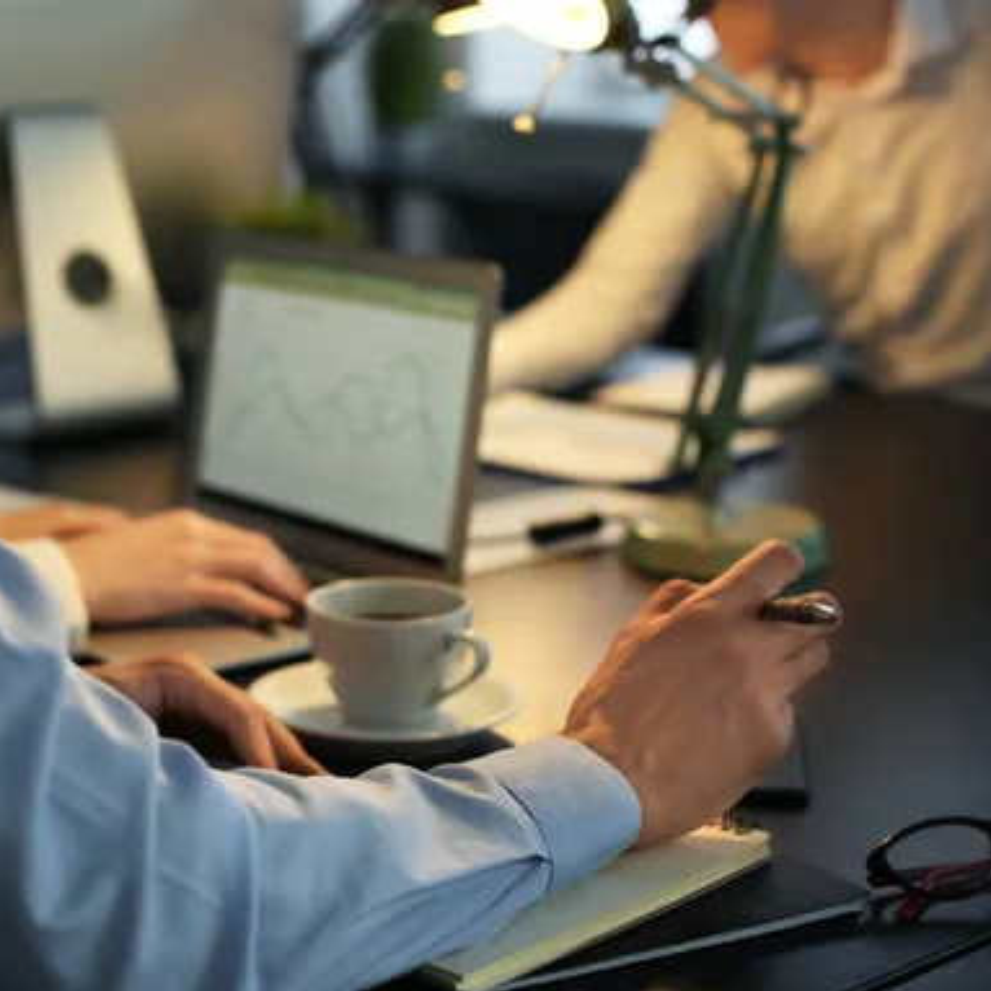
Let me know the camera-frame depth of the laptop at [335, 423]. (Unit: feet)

Roughly 6.3 ft.

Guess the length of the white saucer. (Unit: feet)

Roughly 0.5 ft.

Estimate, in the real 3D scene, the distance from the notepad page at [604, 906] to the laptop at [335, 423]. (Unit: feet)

Roughly 1.9 ft.

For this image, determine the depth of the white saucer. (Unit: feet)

Roughly 5.4 ft.

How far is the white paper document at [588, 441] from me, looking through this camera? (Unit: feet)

Roughly 7.5 ft.

